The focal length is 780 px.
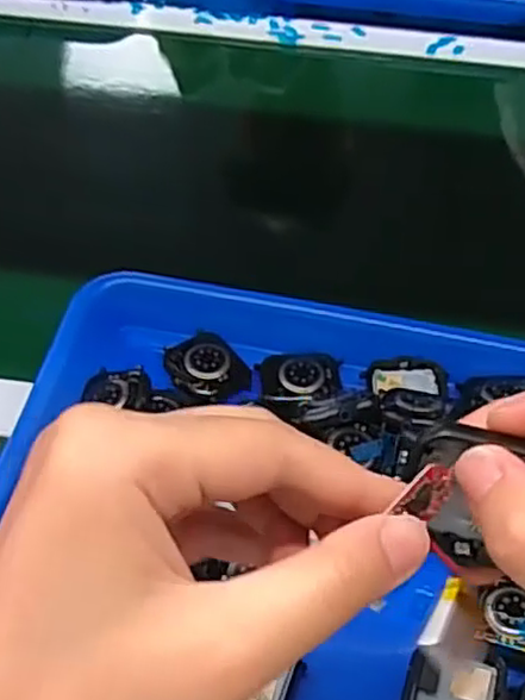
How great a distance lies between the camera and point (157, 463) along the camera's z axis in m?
0.152

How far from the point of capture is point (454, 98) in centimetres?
115.3

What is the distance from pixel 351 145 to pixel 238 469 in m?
1.043

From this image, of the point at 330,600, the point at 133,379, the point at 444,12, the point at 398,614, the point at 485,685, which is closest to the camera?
the point at 330,600

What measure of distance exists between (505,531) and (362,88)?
1.035 metres

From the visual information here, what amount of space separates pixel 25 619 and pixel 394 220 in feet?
3.573

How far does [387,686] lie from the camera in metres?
0.321

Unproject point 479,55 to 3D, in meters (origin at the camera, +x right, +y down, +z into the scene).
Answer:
(0.181, -0.236, 0.707)

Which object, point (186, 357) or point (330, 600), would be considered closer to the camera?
point (330, 600)

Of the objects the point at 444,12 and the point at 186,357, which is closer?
the point at 186,357

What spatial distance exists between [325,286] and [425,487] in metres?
1.012

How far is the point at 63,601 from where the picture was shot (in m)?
0.143

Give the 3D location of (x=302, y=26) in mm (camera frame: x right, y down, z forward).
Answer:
(35, -264, 729)

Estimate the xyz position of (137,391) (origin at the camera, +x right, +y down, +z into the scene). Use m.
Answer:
(-0.064, 0.024, 0.401)

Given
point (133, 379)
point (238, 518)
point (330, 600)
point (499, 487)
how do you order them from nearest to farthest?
point (330, 600) → point (499, 487) → point (238, 518) → point (133, 379)

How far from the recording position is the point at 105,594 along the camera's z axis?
14.4 cm

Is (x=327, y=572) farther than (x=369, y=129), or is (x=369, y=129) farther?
(x=369, y=129)

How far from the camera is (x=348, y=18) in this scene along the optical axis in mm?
754

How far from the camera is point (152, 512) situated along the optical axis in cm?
15.0

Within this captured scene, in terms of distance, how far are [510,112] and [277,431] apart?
933 millimetres

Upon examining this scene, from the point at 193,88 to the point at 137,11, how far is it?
21.1 centimetres

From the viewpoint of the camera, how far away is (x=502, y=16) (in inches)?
28.57

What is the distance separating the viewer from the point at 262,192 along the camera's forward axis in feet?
3.862
